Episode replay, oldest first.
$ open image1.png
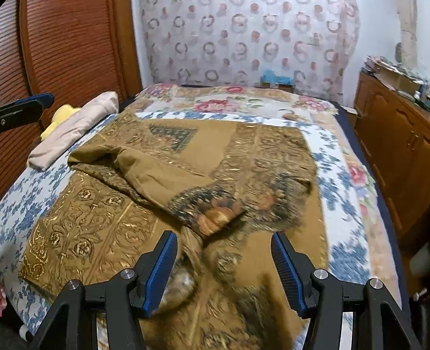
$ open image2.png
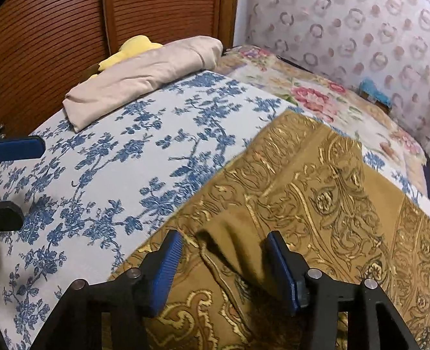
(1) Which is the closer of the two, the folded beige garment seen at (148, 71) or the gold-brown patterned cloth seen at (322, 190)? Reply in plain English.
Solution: Pretty sure it's the gold-brown patterned cloth.
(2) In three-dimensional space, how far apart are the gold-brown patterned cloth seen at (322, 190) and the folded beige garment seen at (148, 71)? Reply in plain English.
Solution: Around 0.306 metres, point to point.
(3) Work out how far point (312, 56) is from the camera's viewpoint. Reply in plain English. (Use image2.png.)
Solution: Looks like 1.453 metres.
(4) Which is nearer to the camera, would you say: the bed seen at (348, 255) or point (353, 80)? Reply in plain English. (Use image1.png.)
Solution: The bed seen at (348, 255) is the nearer one.
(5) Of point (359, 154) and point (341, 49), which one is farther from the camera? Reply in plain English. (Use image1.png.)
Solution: Point (341, 49) is more distant.
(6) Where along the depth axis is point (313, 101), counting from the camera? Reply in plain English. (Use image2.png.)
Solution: Close to 0.845 metres.
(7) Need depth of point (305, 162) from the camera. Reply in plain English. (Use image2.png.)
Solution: About 0.166 metres.
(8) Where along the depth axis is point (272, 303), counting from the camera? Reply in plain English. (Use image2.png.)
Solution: 0.094 metres, roughly.
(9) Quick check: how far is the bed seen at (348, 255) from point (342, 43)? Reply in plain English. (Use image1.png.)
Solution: approx 1.971 metres
